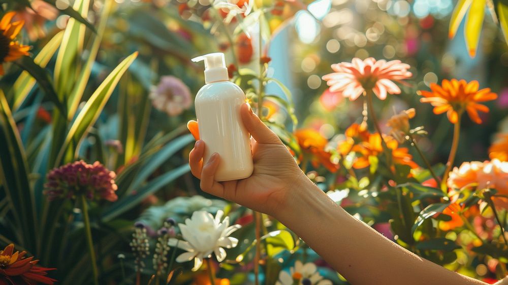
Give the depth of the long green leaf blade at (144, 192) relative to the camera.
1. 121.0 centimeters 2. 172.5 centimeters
1.

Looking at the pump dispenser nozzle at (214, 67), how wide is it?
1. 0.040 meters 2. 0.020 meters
1.

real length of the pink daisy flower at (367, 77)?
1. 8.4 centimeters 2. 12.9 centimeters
2.

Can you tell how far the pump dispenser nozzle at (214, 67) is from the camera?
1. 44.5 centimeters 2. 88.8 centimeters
2.

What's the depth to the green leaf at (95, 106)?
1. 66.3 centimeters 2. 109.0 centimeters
2.

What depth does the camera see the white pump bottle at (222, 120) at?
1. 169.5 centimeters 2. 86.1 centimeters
2.

